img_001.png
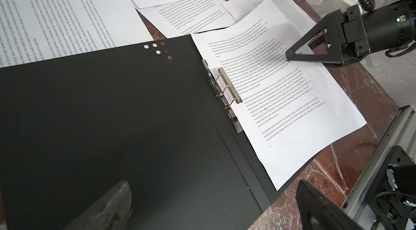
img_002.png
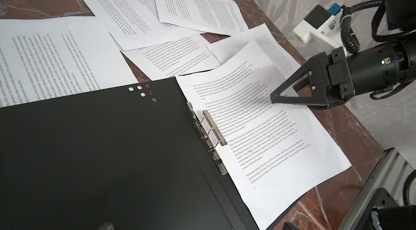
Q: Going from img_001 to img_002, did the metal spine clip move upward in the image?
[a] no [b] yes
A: [a]
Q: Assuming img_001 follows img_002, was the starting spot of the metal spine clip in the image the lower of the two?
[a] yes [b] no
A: [a]
